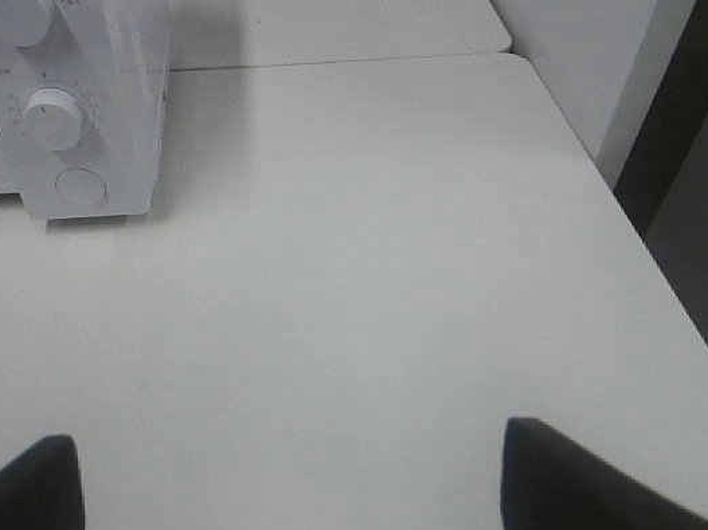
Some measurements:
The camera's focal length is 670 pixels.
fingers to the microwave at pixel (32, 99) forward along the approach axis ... 35.0 cm.
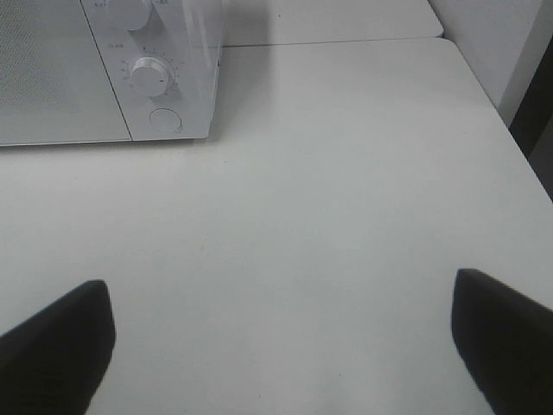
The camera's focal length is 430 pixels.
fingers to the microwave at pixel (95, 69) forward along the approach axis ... 36.1 cm.
